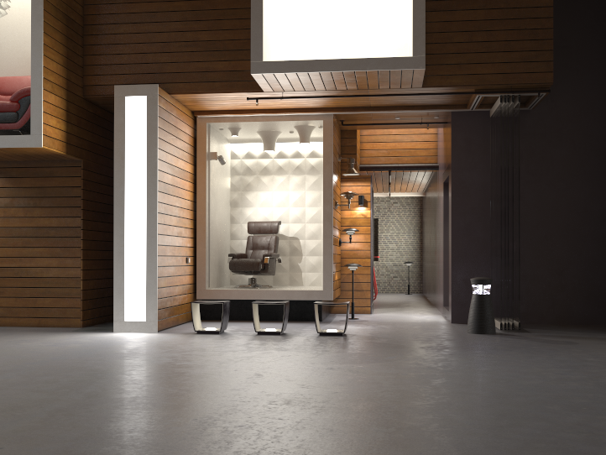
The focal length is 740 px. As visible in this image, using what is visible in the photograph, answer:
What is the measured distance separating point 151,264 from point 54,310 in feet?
5.55

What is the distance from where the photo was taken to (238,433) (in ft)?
12.7

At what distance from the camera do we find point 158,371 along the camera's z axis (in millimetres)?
6001

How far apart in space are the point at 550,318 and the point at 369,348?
4006 millimetres

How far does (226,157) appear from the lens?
40.4 ft

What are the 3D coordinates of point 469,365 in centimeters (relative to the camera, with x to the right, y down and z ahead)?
(144, 119, 639)

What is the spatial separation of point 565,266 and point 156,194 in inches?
225

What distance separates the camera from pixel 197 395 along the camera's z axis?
4933 millimetres

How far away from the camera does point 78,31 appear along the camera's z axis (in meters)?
9.78

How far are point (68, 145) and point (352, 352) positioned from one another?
4.65 metres

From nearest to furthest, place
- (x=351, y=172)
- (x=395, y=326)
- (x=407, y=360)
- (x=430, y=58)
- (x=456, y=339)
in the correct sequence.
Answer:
(x=407, y=360)
(x=456, y=339)
(x=430, y=58)
(x=395, y=326)
(x=351, y=172)

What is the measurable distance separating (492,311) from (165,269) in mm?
4145

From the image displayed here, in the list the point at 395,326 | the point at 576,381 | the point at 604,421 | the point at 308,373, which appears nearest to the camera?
the point at 604,421

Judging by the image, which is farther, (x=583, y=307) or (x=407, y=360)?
(x=583, y=307)

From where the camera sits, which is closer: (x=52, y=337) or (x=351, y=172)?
(x=52, y=337)

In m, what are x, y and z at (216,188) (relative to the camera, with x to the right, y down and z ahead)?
(-1.34, -0.61, 11.63)

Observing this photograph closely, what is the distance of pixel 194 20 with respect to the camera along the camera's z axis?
32.1 ft

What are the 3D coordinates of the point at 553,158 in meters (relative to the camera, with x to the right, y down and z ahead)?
(3.52, -0.97, 10.53)

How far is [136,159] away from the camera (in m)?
9.27

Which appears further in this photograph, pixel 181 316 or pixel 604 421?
pixel 181 316

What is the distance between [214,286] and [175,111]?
2.86m

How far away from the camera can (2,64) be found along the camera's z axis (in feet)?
33.1

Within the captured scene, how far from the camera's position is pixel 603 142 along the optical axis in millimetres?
10468
